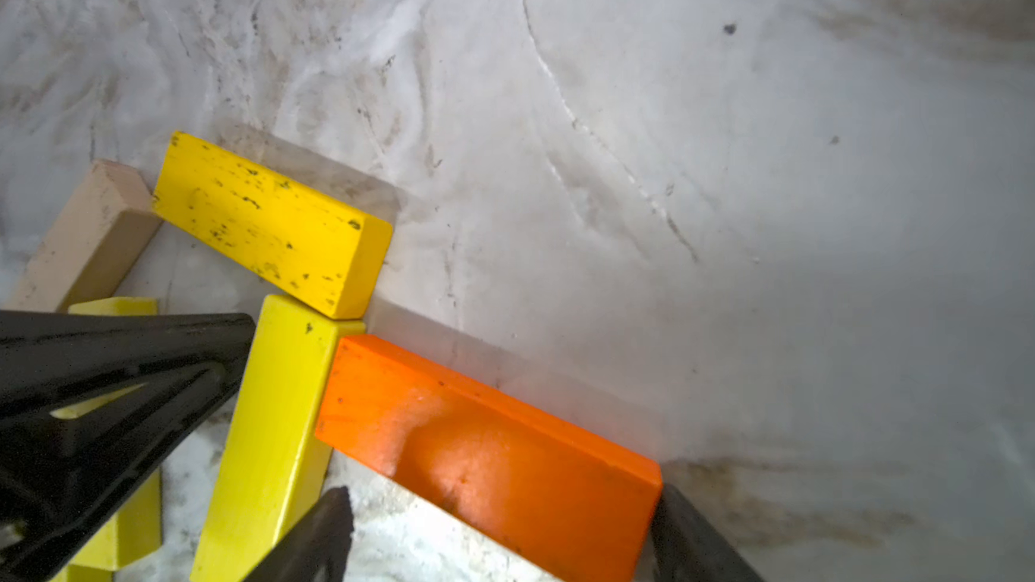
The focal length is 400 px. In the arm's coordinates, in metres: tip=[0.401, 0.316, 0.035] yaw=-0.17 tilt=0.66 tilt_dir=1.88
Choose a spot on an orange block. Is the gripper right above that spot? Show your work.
Orange block: at (488, 458)
Going straight down, the gripper lands at: (504, 509)
Error right in the picture ≈ -0.004 m
Error up in the picture ≈ 0.011 m
Picture right, in the arm's axes = (cos(yaw), sin(yaw)) = (cos(-0.17), sin(-0.17)) = (0.986, -0.169)
Picture up, in the arm's axes = (-sin(yaw), cos(yaw)) = (0.169, 0.986)
Move = error right · picture right + error up · picture up = -0.004 · (0.986, -0.169) + 0.011 · (0.169, 0.986) = (-0.002, 0.012) m
Target = tip + move = (0.401, 0.316) + (-0.002, 0.012) = (0.399, 0.328) m
Distance to move = √((-0.002)² + 0.012²) = 0.012 m
Lined up (within 0.02 m)? 0.012 < 0.02, so yes
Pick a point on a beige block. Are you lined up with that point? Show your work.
Beige block: at (87, 236)
Going straight down, the gripper lands at: (504, 509)
Error right in the picture ≈ -0.170 m
Error up in the picture ≈ 0.072 m
Picture right, in the arm's axes = (cos(yaw), sin(yaw)) = (cos(-0.17), sin(-0.17)) = (0.986, -0.169)
Picture up, in the arm's axes = (-sin(yaw), cos(yaw)) = (0.169, 0.986)
Move = error right · picture right + error up · picture up = -0.170 · (0.986, -0.169) + 0.072 · (0.169, 0.986) = (-0.155, 0.100) m
Target = tip + move = (0.401, 0.316) + (-0.155, 0.100) = (0.246, 0.416) m
Distance to move = √((-0.155)² + 0.100²) = 0.184 m
Lined up (within 0.02 m)? 0.184 ≥ 0.02, so no
